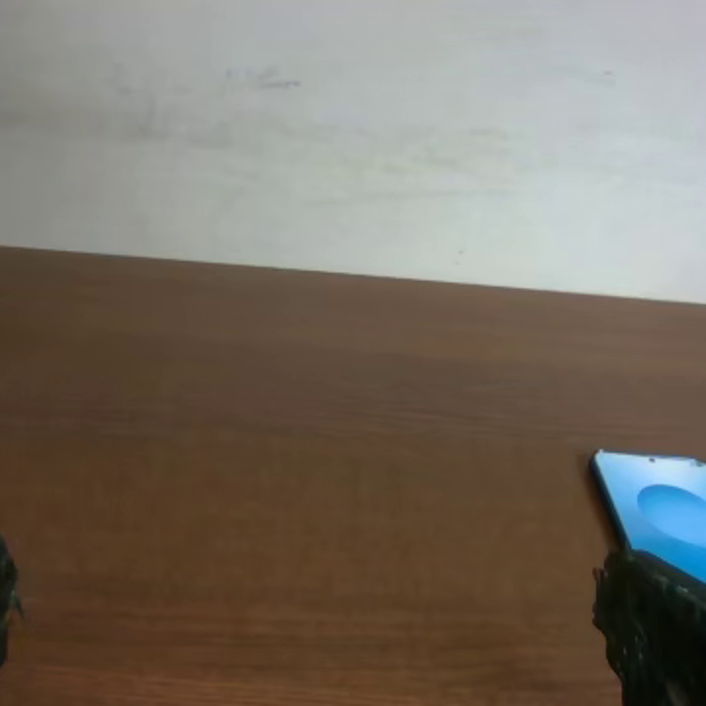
Operator check: the phone left or right of TCP?
1) right 2) left
1)
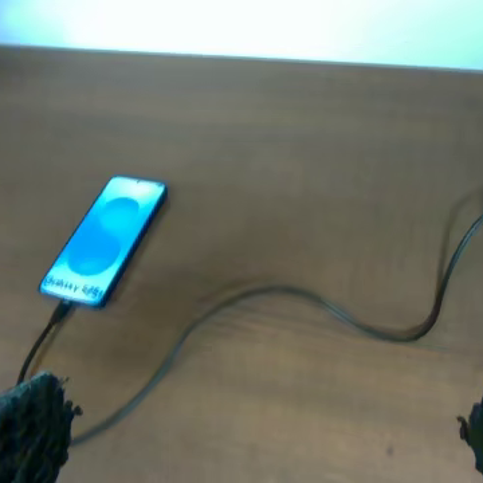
Operator check: the phone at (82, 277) left or right of TCP?
1) left 2) right
1)
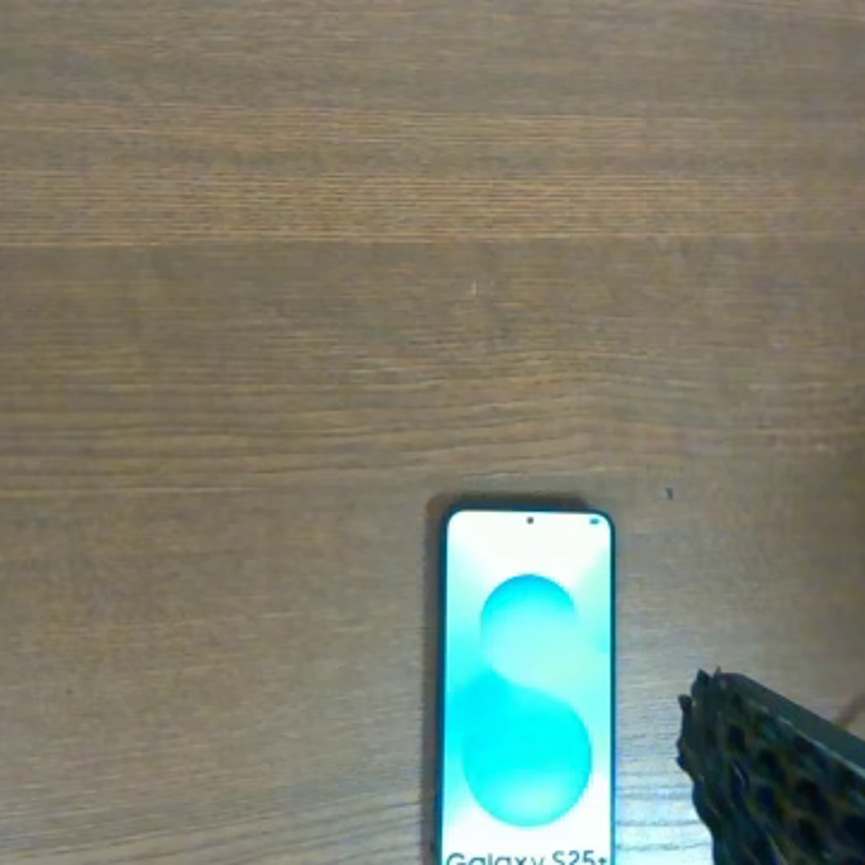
Operator check: the phone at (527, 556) left or right of TCP?
1) left 2) right
2)
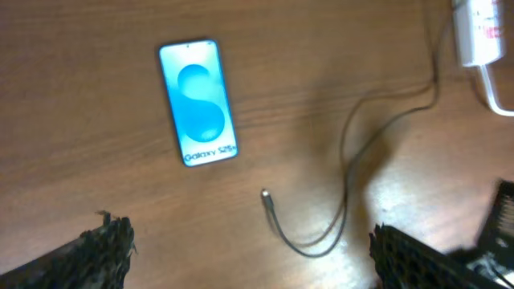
Operator check: the phone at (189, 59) left or right of TCP?
1) left 2) right
1)
